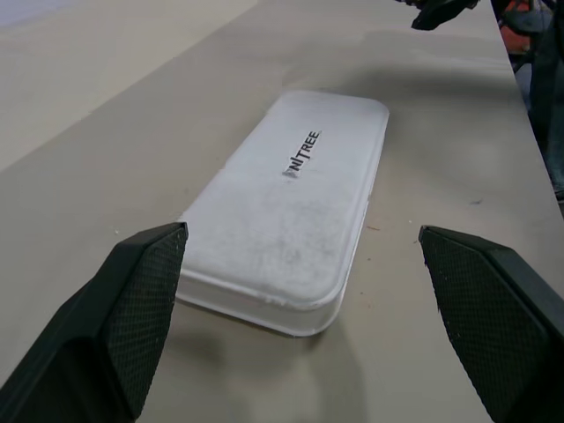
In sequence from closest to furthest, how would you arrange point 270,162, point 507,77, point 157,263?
point 157,263 < point 270,162 < point 507,77

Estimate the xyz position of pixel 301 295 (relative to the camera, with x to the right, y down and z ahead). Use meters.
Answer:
(0.008, 0.033, 0.141)

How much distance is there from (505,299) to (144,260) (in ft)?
0.235

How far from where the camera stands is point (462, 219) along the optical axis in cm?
20.2

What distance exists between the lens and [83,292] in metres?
0.064

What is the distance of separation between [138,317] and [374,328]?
0.364 ft

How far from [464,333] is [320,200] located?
0.349 ft

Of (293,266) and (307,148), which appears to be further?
(307,148)

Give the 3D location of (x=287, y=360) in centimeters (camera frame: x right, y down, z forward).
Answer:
(0.3, 6.1, 14.3)

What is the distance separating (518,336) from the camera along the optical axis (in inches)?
2.45

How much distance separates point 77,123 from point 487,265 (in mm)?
329

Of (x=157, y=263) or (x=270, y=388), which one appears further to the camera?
(x=270, y=388)

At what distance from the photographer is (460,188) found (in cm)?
22.3

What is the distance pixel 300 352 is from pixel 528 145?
23.8 cm

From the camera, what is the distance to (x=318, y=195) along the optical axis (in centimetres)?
18.0

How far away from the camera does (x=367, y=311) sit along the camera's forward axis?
156mm

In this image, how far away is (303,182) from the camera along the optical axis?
0.187m

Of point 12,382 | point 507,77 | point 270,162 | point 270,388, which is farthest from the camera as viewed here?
point 507,77

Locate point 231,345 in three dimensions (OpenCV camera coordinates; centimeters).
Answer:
(-2.1, 5.5, 14.6)

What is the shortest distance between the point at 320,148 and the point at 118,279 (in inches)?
6.56

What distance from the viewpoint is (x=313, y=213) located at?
6.68 inches

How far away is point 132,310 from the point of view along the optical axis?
66 millimetres

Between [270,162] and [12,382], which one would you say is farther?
[270,162]
